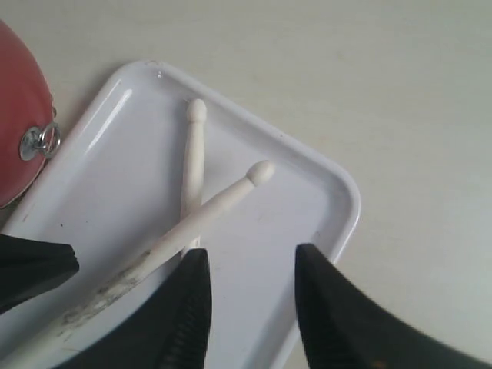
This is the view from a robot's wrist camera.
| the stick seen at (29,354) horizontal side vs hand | left |
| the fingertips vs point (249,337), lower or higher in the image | higher |
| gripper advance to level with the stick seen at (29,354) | 0.086 m |
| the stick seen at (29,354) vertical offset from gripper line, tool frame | down by 0.123 m |
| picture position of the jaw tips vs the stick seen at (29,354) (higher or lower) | higher |
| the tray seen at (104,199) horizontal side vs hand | left |
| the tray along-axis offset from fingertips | 0.137 m |
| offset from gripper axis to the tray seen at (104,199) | left by 0.096 m, then down by 0.039 m |
